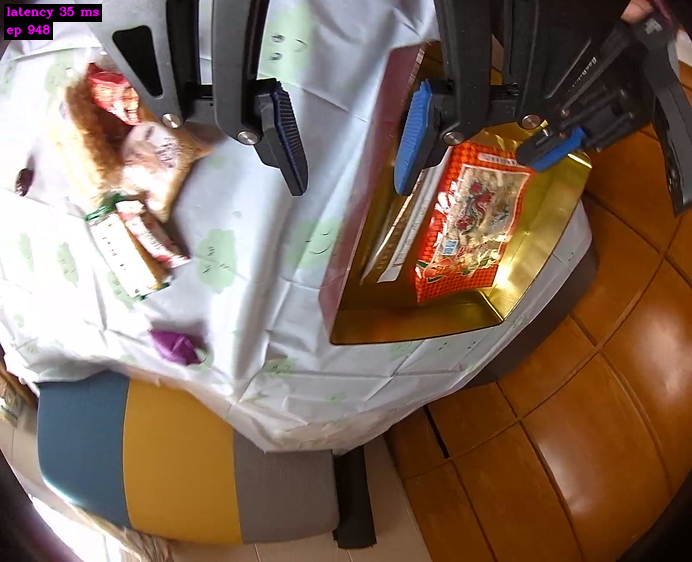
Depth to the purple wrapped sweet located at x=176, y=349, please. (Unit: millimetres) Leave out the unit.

249

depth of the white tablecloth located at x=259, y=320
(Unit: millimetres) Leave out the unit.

276

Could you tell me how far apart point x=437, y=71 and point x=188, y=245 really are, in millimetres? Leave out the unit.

265

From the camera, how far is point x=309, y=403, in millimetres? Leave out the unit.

447

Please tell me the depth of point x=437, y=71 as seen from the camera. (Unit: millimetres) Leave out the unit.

171

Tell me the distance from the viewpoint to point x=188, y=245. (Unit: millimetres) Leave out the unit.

211

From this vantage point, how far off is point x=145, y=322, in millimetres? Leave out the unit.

246

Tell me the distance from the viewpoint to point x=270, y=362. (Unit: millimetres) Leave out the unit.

328

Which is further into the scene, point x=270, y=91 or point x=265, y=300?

point x=265, y=300

